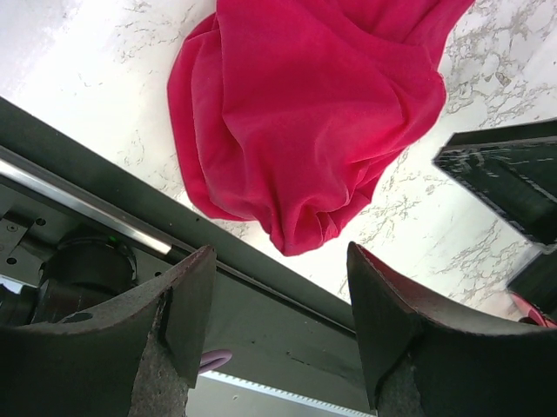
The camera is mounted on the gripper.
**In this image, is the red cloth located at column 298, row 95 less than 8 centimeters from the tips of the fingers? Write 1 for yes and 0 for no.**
0

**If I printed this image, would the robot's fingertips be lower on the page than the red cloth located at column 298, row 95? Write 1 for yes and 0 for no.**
1

